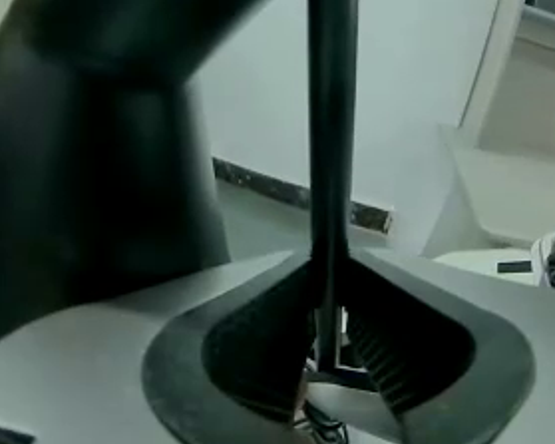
Input: From the camera's viewpoint, is the spot at pixel column 347, row 130 closer in than the spot at pixel column 365, row 122?
Output: yes
Input: what is distance of the spot at pixel column 255, row 28 to the camera
Roughly is fine.
Output: Around 29 inches.
Input: Let me know the depth of the spot at pixel column 458, row 68. Roughly is fine.
Output: The depth is 24 inches.
Input: When you look at this photo, can you tell me which of the two, the spot at pixel column 508, row 124 or the spot at pixel column 440, row 198, is positioned farther away from the camera that took it?
Output: It would be the spot at pixel column 440, row 198.
Input: Depth of the spot at pixel column 498, row 212 from the viewer? Roughly is fine.
Output: Looks like 16 inches.
